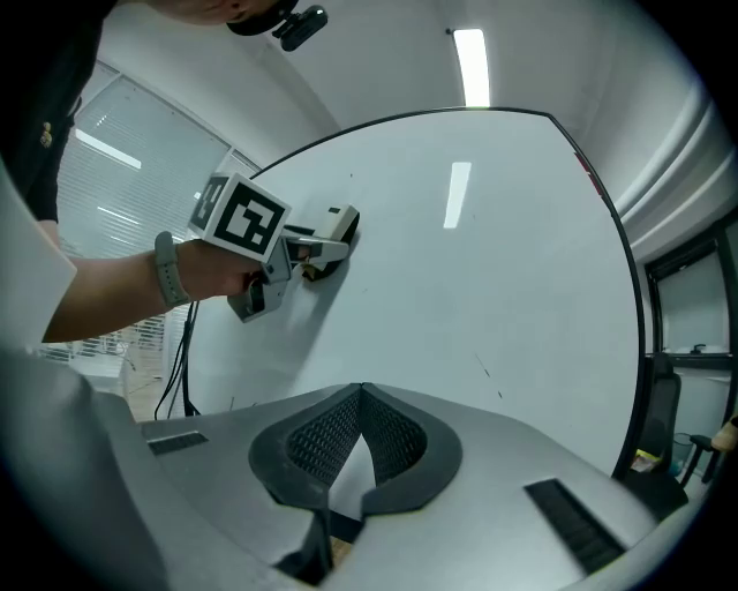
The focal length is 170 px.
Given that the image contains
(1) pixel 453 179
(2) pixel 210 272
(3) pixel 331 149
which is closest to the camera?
(2) pixel 210 272

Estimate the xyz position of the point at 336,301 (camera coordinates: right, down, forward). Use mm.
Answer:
(-51, 9, 274)

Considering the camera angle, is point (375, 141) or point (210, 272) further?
point (375, 141)

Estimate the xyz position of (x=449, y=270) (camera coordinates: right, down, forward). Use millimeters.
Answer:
(109, -35, 220)

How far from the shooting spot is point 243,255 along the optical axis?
0.518 feet

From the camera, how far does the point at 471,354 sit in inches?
7.57

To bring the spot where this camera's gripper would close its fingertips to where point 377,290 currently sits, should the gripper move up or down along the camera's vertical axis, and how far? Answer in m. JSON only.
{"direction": "up", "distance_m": 0.062}

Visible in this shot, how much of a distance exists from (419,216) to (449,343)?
0.623 feet

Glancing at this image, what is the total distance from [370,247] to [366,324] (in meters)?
0.12

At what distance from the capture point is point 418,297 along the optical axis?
229mm

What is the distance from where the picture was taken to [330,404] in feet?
0.25

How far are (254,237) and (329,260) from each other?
4.36 inches

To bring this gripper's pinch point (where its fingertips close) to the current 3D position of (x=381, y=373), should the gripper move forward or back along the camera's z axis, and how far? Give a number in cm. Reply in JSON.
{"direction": "forward", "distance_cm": 12.2}

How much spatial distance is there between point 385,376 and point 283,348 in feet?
0.65

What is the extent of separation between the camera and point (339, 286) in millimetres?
277

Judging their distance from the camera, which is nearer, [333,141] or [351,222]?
[351,222]

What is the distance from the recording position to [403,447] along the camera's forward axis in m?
0.06

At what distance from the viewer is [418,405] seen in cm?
7.4

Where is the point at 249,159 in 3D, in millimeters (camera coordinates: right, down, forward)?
(-933, -1079, 1006)

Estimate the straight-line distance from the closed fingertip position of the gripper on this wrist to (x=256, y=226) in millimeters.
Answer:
163

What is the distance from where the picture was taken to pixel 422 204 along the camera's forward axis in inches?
9.87

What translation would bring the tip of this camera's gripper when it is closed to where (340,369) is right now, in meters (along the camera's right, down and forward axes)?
(-0.034, 0.058, 0.145)

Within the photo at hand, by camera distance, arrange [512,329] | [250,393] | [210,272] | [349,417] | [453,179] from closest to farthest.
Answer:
[349,417]
[210,272]
[512,329]
[453,179]
[250,393]

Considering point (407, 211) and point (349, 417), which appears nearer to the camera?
point (349, 417)

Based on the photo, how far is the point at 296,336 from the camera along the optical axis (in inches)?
11.47

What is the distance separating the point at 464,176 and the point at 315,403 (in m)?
0.35

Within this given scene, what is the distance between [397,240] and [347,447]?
25.1 cm
